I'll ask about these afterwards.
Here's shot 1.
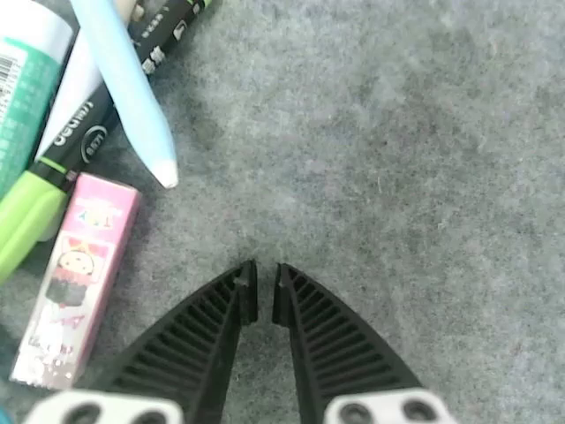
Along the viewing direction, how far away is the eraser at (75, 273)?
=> 116 mm
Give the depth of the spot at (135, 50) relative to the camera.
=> 123 mm
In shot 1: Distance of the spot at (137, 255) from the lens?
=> 132 mm
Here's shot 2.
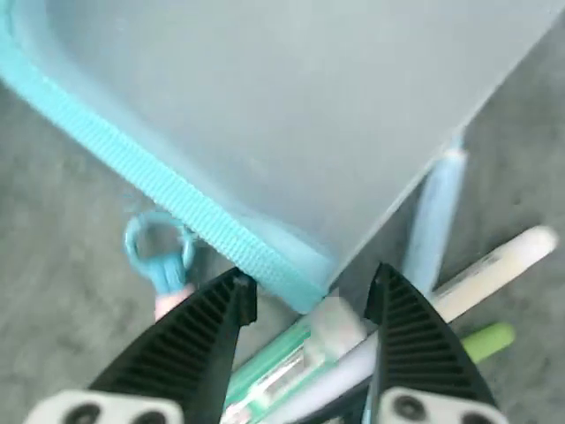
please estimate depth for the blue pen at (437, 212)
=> 144 mm
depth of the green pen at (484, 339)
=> 158 mm
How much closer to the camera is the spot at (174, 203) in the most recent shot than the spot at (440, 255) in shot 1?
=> 26 mm
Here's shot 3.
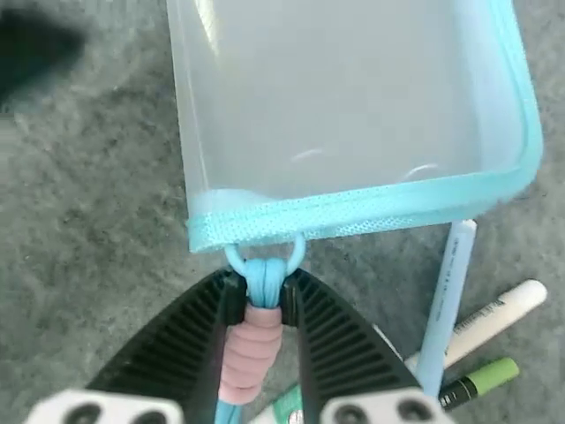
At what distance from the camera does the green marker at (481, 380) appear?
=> 189 mm
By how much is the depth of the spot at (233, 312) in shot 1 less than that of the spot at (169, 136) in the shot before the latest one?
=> 28 mm
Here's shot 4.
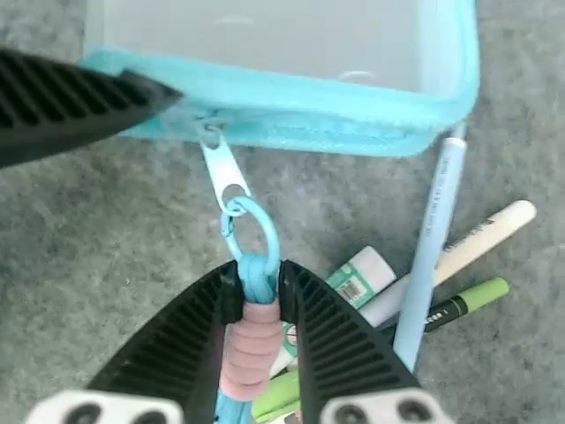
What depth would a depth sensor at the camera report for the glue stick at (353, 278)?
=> 186 mm
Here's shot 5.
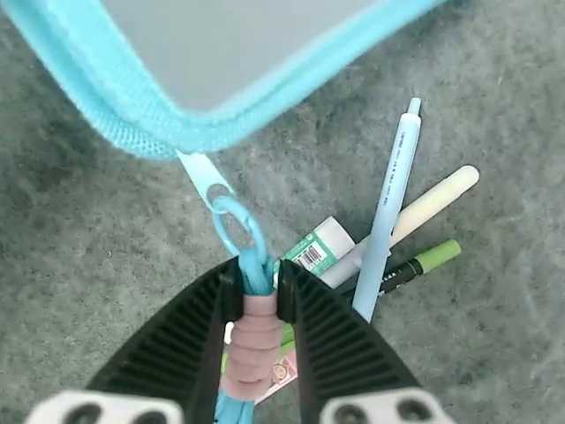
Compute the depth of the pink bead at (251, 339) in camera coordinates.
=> 131 mm
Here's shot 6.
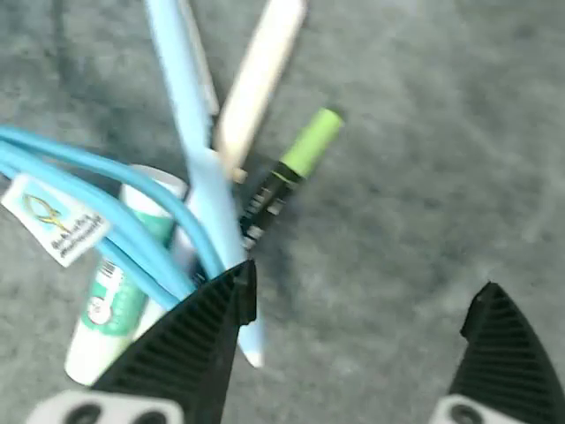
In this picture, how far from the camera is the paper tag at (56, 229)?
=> 133 mm
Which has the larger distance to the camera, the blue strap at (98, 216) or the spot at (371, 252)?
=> the spot at (371, 252)
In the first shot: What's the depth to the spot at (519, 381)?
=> 150 mm
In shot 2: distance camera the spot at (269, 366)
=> 143 mm
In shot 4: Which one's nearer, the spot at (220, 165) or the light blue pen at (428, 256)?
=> the spot at (220, 165)
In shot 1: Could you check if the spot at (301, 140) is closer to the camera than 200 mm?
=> yes
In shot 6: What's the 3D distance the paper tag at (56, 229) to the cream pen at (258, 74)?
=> 86 mm
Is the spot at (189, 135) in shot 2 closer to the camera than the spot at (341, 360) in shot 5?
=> no
